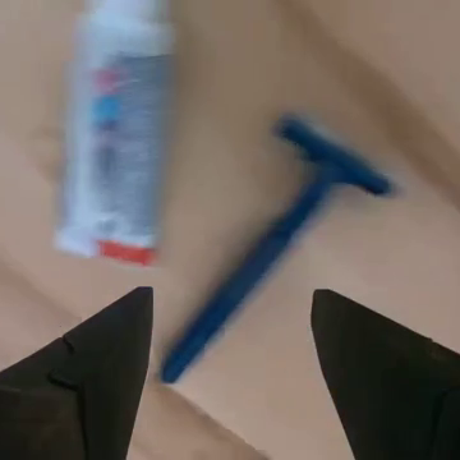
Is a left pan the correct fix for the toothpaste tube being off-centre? yes
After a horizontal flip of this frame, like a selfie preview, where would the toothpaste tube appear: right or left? right
